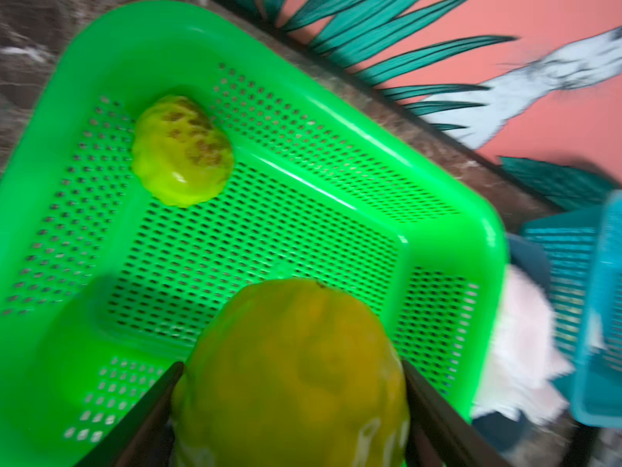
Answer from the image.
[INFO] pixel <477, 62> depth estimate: 27.5 centimetres.
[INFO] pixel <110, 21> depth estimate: 13.1 centimetres.
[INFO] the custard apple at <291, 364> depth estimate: 6.5 centimetres.
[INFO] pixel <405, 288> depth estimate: 33.3 centimetres.
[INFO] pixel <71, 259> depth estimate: 16.7 centimetres.
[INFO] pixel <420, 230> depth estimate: 31.4 centimetres.
